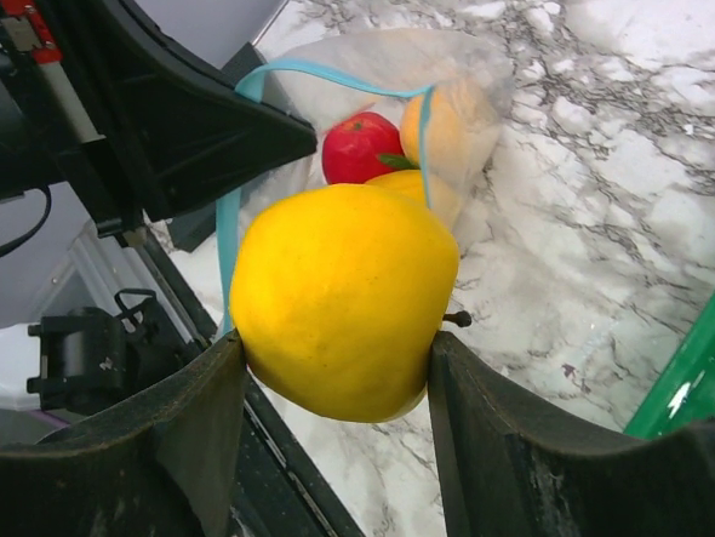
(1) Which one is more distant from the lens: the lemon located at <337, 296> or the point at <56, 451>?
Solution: The lemon located at <337, 296>.
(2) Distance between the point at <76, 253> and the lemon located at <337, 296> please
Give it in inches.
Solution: 26.3 inches.
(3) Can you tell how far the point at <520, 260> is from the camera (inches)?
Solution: 14.8 inches.
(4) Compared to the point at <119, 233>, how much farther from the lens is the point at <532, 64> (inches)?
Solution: 8.8 inches.
